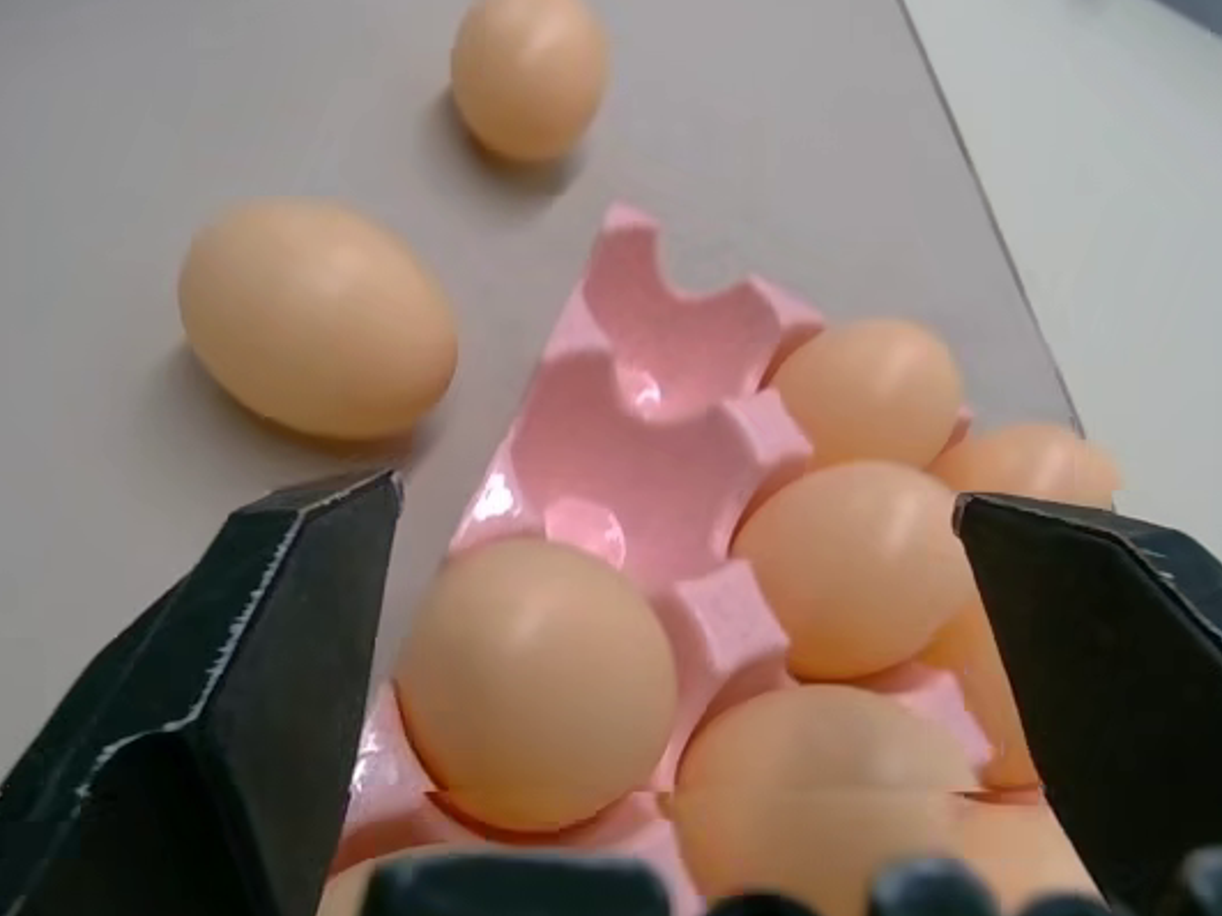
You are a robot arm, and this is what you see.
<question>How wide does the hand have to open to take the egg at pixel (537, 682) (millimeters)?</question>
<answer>It measures about 40 mm.</answer>
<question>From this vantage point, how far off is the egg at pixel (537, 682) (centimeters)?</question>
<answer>That's 12.1 cm.</answer>
